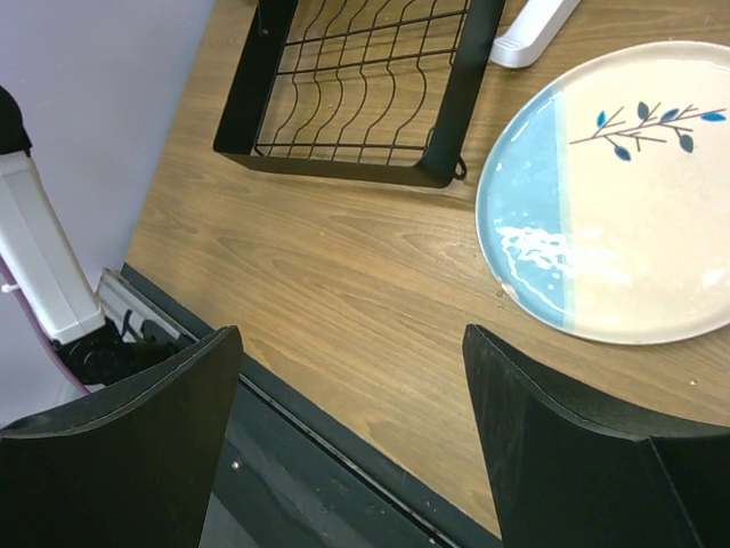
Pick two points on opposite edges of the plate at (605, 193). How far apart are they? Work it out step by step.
Physical size ≈ 20.7 cm
Edges: (602, 57), (602, 340)
Size in the image = 340 − 57 = 283 px
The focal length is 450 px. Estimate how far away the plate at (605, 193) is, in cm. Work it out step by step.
Depth = focal length × physical size / size in the image = 450 × 20.7 / 283 = 32.9 cm
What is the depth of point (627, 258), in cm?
29.7
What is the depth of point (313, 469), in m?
0.432
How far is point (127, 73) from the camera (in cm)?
68.8
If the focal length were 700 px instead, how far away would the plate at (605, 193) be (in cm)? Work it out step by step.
Depth = focal length × physical size / size in the image = 700 × 20.7 / 283 = 51.2 cm
